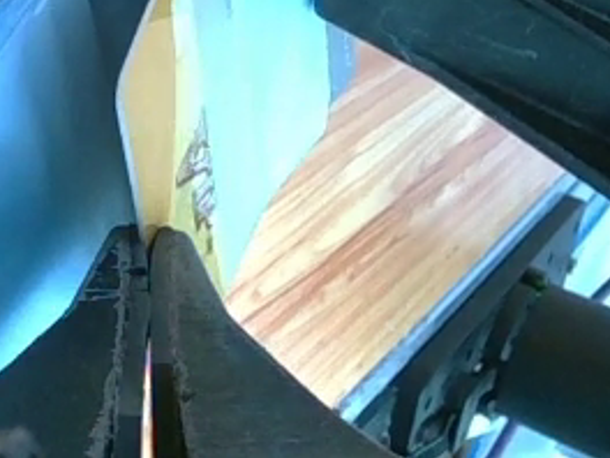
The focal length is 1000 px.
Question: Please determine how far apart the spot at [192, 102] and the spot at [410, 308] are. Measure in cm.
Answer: ~23.8 centimeters

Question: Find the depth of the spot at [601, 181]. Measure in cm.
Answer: Somewhere near 19.6 centimeters.

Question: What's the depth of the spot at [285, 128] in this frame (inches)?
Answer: 7.6 inches.

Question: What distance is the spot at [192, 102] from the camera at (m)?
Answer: The depth is 0.141 meters.

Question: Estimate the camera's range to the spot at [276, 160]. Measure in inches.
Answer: The depth is 7.7 inches.

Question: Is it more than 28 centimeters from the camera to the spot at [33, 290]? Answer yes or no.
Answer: No.

